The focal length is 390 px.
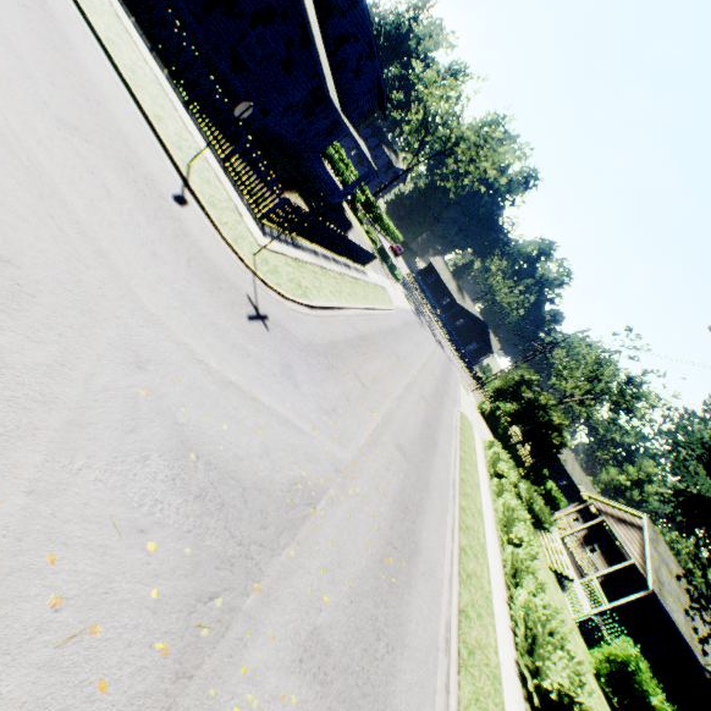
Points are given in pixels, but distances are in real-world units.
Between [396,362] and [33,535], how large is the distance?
56.4ft

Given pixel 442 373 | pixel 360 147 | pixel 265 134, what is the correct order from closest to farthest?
pixel 265 134 → pixel 360 147 → pixel 442 373

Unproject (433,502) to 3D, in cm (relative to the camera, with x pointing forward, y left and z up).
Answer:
(1289, -254, -479)

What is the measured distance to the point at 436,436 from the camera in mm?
18485

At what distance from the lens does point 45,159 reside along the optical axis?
19.8ft

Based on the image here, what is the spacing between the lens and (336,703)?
17.2 ft

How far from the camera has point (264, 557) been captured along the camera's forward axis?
5.52 metres

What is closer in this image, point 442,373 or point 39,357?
point 39,357

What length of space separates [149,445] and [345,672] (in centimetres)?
420

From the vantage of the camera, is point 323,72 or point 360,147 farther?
point 360,147

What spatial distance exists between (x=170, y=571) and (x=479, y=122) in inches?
2354

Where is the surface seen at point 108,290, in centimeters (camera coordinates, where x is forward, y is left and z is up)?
(568, 359, 96)

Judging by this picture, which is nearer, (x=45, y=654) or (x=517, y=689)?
(x=45, y=654)

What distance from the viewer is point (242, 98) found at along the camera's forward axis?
64.2 feet

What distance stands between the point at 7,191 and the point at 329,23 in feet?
96.5

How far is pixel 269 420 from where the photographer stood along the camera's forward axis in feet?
24.2

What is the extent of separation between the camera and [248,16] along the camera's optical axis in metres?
18.1

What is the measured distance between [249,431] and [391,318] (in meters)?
20.5

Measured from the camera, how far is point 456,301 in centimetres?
7190

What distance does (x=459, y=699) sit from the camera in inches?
301

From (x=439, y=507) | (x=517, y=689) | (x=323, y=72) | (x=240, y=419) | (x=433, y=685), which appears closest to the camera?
(x=240, y=419)

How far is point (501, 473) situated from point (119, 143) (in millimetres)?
24380

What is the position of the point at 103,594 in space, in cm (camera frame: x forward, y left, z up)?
(365, 229, -216)
